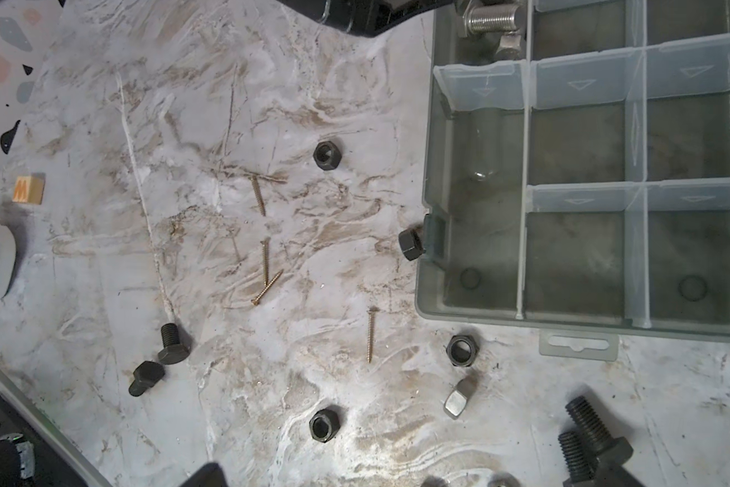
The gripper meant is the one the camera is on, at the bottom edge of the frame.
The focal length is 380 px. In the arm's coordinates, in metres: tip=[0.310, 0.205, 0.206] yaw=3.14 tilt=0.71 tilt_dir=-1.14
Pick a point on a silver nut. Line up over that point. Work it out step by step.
Silver nut: at (461, 394)
Spot straight below the gripper: (497, 386)
Error right in the picture ≈ -0.021 m
Error up in the picture ≈ -0.003 m
Picture right, in the arm's axes = (cos(yaw), sin(yaw)) = (cos(3.14), sin(3.14)) = (-1.000, 0.002)
Picture up, in the arm's axes = (-sin(yaw), cos(yaw)) = (-0.002, -1.000)
Move = error right * picture right + error up * picture up = -0.021 * (-1.000, 0.002) + (-0.003) * (-0.002, -1.000) = (0.021, 0.003) m
Goal = tip + move = (0.310, 0.205) + (0.021, 0.003) = (0.331, 0.208) m
Length of the move = sqrt(0.021^2 + 0.003^2) = 0.021 m
Lined up before moving (within 0.02 m)? 0.021 >= 0.02, so no
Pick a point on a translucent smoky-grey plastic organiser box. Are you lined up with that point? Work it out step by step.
Translucent smoky-grey plastic organiser box: at (595, 254)
Spot straight below the gripper: (497, 386)
Error right in the picture ≈ 0.070 m
Error up in the picture ≈ 0.084 m
Picture right, in the arm's axes = (cos(yaw), sin(yaw)) = (cos(3.14), sin(3.14)) = (-1.000, 0.002)
Picture up, in the arm's axes = (-sin(yaw), cos(yaw)) = (-0.002, -1.000)
Move = error right * picture right + error up * picture up = 0.070 * (-1.000, 0.002) + 0.084 * (-0.002, -1.000) = (-0.070, -0.084) m
Goal = tip + move = (0.310, 0.205) + (-0.070, -0.084) = (0.240, 0.121) m
Length of the move = sqrt((-0.070)^2 + (-0.084)^2) = 0.109 m
Lined up (within 0.02 m)? 0.109 >= 0.02, so no
